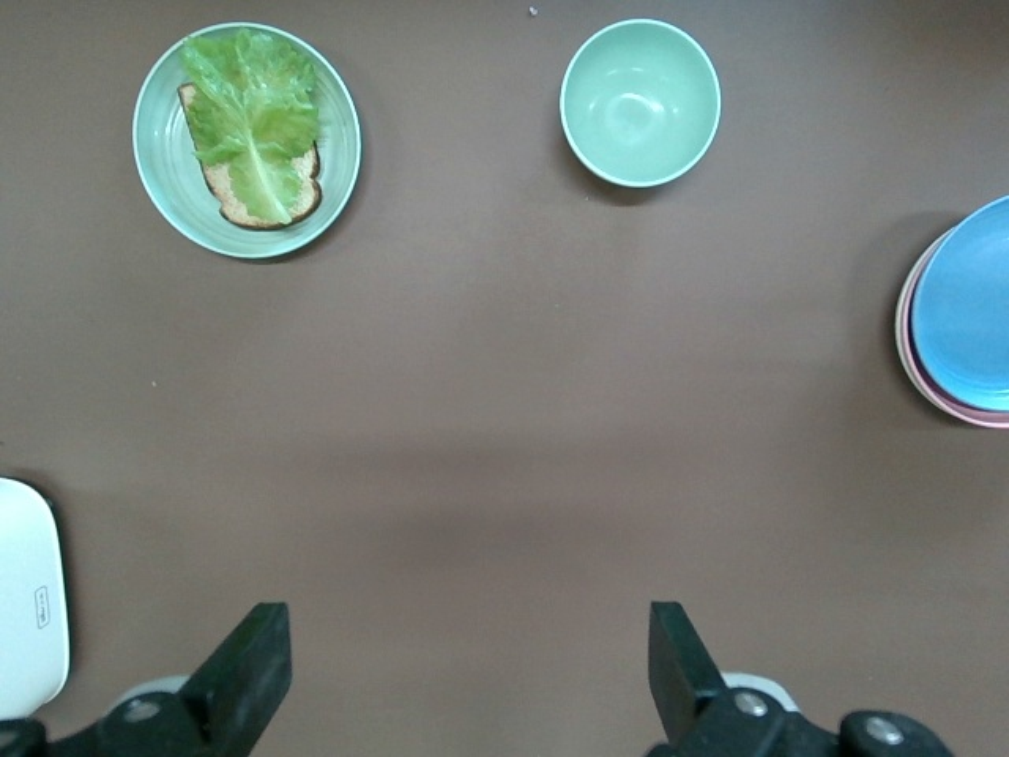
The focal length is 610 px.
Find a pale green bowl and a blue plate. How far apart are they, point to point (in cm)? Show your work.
Pale green bowl: at (639, 90), depth ≈ 54.1 cm
Blue plate: at (962, 295), depth ≈ 56.6 cm
Difference in the image plane ≈ 35.6 cm
Depth difference = 56.6 − 54.1 = 2.5 cm
Distance = √(difference in the image plane² + depth difference²) = √(35.6² + 2.5²) = 35.7 cm
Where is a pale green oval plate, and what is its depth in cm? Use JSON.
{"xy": [163, 142], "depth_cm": 54.4}
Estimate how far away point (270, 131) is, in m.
0.527
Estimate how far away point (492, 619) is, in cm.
61.1
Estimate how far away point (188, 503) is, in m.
0.596
